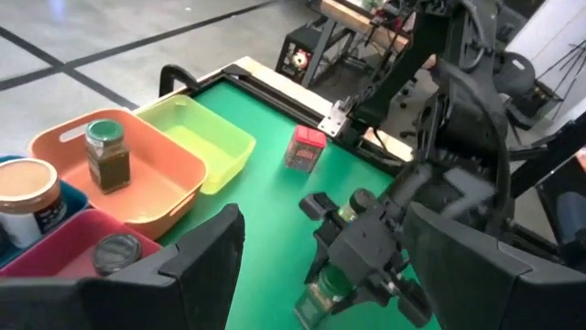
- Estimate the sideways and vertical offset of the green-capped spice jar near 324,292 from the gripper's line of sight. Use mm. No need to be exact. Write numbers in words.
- Right: twenty-three millimetres / down: two hundred three millimetres.
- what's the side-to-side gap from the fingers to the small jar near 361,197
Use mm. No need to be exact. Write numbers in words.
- Right: ninety-five millimetres.
